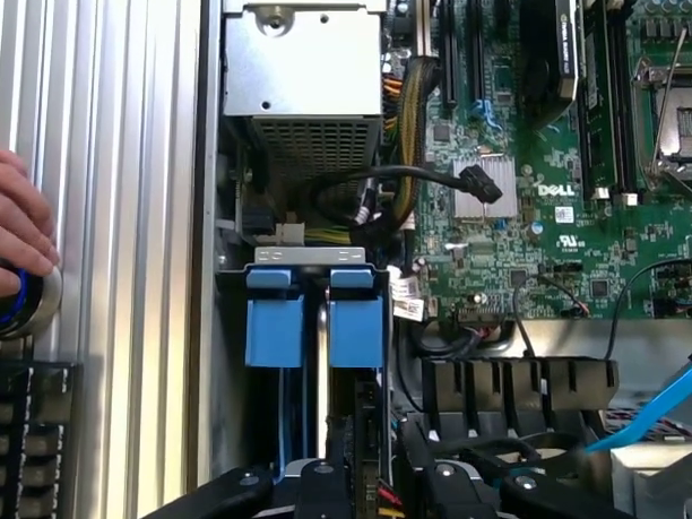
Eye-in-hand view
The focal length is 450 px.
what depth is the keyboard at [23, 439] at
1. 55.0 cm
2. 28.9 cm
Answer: 2. 28.9 cm
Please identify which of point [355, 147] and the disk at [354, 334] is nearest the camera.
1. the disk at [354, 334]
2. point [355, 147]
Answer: 1. the disk at [354, 334]
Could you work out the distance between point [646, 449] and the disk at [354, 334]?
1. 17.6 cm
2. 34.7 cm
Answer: 1. 17.6 cm
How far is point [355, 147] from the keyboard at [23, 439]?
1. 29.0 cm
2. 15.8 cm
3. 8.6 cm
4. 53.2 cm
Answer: 1. 29.0 cm
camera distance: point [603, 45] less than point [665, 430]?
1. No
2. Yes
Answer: 1. No
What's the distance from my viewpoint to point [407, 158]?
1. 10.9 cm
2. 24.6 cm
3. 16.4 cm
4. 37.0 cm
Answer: 2. 24.6 cm
